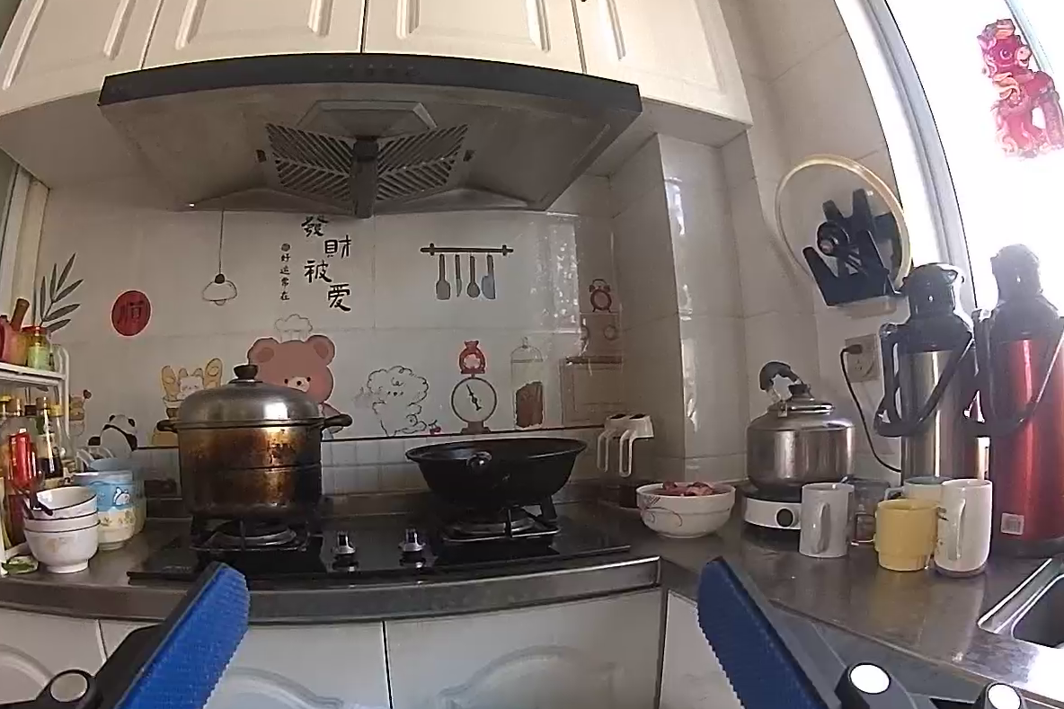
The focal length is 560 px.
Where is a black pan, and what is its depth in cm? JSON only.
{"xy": [521, 469], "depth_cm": 87.5}
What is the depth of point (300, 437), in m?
0.858
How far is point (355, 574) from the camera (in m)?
0.695
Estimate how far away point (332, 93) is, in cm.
72.7
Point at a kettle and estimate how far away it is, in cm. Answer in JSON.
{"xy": [926, 356], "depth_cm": 62.7}
